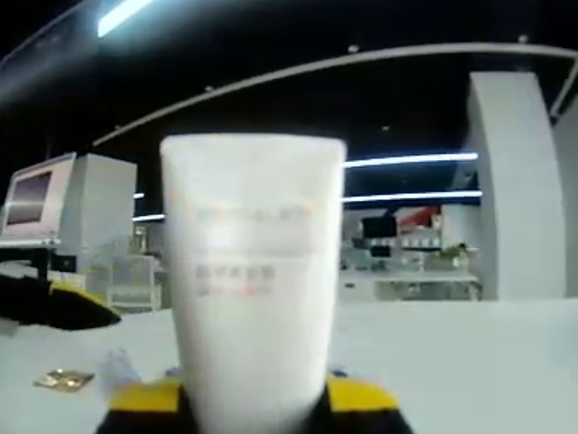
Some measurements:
Does the camera see the spot at pixel x=357, y=239 from a shorter distance than the spot at pixel x=498, y=164? Answer: no
Please report the distance between the lens and the spot at pixel x=353, y=244. I need it in meters. Leave out the unit. Answer: 5.48
Estimate depth: the spot at pixel x=209, y=50. I need it in meters. Leave out the unit. Answer: 2.65
Is the spot at pixel x=301, y=310 less than 0.2 metres away from where the picture was taken? Answer: yes
Okay, how far behind the spot at pixel x=117, y=56 does the spot at pixel x=94, y=194 sit in meters? Leave out the unit. Answer: 1.71
how far the spot at pixel x=353, y=244 from the spot at pixel x=209, y=50
I need it in meters. Leave out the unit. Answer: 3.95
